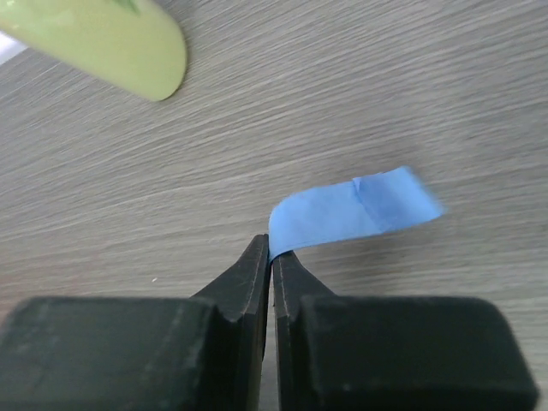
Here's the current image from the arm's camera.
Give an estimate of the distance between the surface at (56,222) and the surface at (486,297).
Approximately 35.4 cm
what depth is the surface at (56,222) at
Approximately 32.2 cm
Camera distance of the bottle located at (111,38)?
Approximately 20.0 cm
